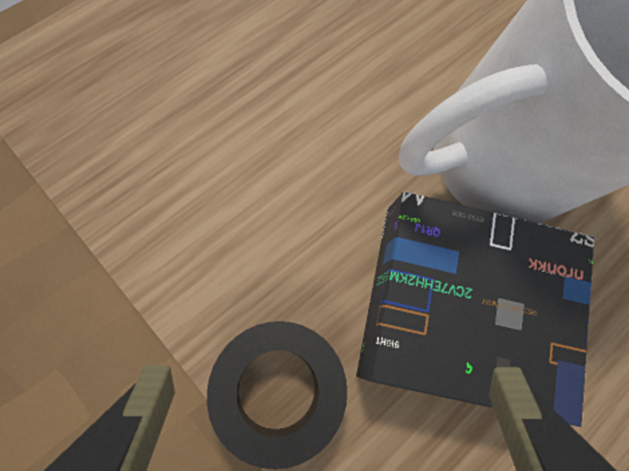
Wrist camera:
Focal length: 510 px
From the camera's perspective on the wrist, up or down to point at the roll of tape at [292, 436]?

down

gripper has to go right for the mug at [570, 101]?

yes

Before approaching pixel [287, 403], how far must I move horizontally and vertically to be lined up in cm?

left by 1.9 centimeters, down by 9.1 centimeters

